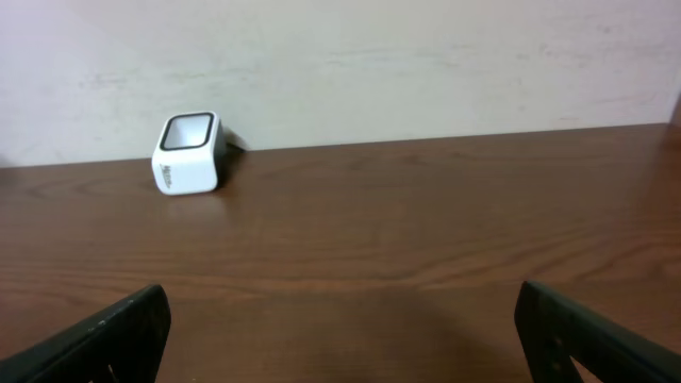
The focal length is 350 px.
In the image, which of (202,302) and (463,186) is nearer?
(202,302)

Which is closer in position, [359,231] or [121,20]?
[359,231]

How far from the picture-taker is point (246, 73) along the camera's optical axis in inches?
22.27

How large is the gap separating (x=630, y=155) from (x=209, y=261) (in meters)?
0.61

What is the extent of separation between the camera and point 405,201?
17.71 inches

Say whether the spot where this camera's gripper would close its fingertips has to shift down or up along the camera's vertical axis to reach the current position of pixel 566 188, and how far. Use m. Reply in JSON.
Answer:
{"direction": "up", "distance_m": 0.036}

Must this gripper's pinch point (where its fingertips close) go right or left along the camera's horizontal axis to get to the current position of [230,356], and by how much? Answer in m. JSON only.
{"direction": "left", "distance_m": 0.085}

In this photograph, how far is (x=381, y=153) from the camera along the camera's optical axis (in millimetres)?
581

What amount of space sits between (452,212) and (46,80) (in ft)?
2.23

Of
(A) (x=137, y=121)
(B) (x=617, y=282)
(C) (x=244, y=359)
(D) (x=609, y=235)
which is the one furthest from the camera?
(A) (x=137, y=121)

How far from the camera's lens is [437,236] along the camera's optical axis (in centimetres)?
38.5

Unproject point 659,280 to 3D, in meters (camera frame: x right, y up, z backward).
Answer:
(0.292, -0.082, -0.311)

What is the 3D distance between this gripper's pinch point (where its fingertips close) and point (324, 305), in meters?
0.23

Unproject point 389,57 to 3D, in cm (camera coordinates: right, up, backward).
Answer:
(8.4, 21.2, -55.3)

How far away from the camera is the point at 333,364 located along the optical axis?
0.26 metres

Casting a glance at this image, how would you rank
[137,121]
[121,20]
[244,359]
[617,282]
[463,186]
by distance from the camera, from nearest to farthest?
[244,359], [617,282], [463,186], [121,20], [137,121]

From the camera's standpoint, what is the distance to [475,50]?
1.798 feet

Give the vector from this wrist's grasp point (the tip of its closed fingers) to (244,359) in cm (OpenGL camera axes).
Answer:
(-7.4, -9.9, -17.7)

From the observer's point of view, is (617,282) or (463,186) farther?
(463,186)

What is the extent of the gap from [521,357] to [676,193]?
356 mm

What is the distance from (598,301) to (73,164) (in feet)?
2.67

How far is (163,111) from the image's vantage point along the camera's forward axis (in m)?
0.60

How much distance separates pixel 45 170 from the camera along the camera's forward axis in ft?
2.06

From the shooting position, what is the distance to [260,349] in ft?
0.91

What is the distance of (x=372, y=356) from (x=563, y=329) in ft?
0.70

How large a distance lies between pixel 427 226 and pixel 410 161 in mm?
172

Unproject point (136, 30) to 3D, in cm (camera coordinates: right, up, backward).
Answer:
(-31.3, 24.9, -53.3)
